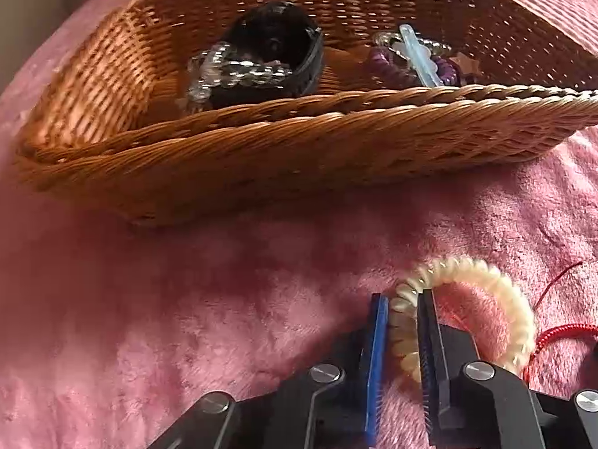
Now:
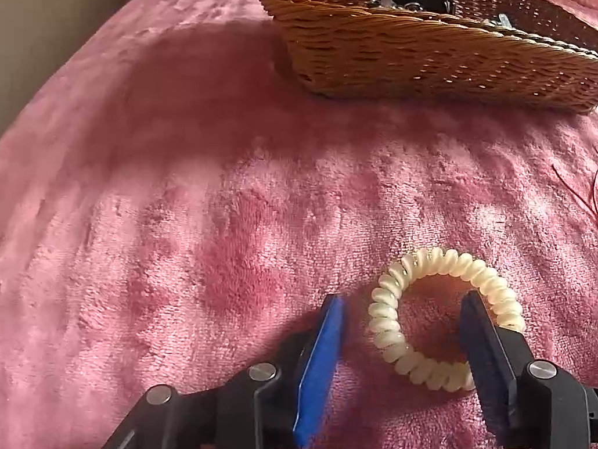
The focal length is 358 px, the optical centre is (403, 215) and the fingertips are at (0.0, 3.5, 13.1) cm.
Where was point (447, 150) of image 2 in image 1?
[287, 302]
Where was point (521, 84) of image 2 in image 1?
[412, 154]
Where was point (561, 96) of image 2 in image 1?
[490, 149]
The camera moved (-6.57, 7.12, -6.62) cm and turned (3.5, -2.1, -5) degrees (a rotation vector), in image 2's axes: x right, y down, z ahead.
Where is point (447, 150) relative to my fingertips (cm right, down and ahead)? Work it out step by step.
Same point in image 1: (287, 302)
Lens distortion: small
Corrected for the turn = (287, 302) rotated by (-3.5, 2.1, 5) degrees = (292, 314)
Disparity in y = 314 − 150 = 164 px
Pixels from centre = 314 − 215 = 99 px
Depth = (focal length × move down − pixels from centre × move ahead) ÷ disparity = (358 × 7.12 − 99 × (-6.62)) ÷ 164 = (2548.96 − (-655.38)) ÷ 164 = 3204.34 ÷ 164 = 19.5 cm
Right of the camera = (x − centre x) × depth ÷ focal length = (447 − 403) × 19.5 ÷ 358 = 2.4 cm
Down from the camera = (y − centre y) × depth ÷ focal length = (150 − 215) × 19.5 ÷ 358 = -3.5 cm
From the fingertips = (right, down, depth) − fingertips = (2.4, -3.5, 19.5) − (0.0, 3.5, 13.1) = (2.4, -7.0, 6.4) cm
If I closed now, would that point be between the fingertips? no
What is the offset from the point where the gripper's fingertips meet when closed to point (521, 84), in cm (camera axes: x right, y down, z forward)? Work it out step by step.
Same point in image 1: (412, 154)
Lens distortion: too large to triangulate
Estimated depth ≈ 21.3 cm
Right of the camera ≈ 7.6 cm
Down from the camera ≈ -8.5 cm
From the fingertips = (right, down, depth) − fingertips = (7.6, -8.5, 21.3) − (0.0, 3.5, 13.1) = (7.6, -12.0, 8.2) cm
If I closed now, would that point be between the fingertips? no
